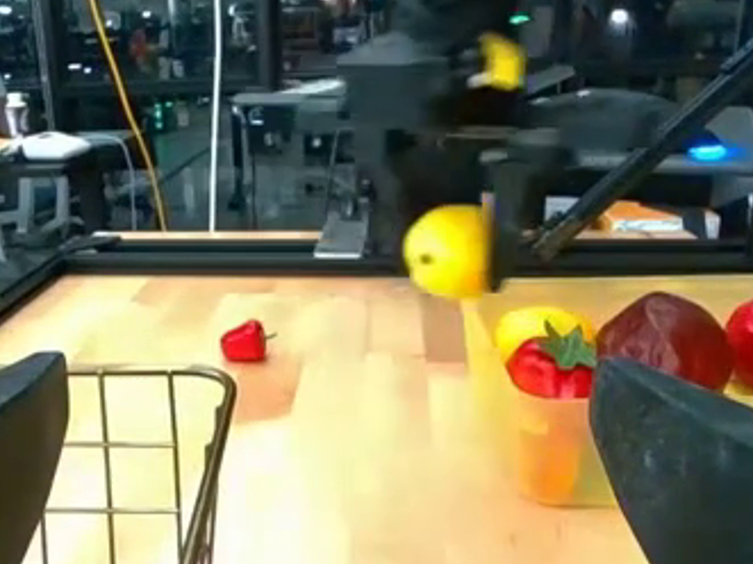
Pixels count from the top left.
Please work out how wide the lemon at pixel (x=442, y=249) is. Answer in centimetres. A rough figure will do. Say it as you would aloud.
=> Four centimetres.
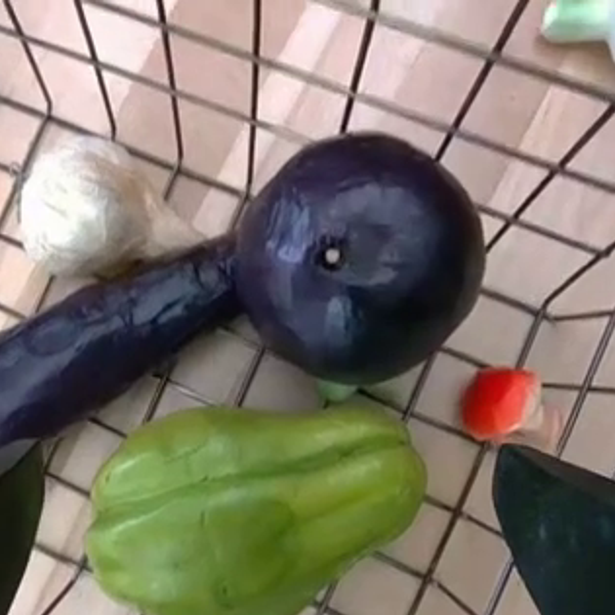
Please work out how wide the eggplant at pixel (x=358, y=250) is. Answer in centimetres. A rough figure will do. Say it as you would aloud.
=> Six centimetres.
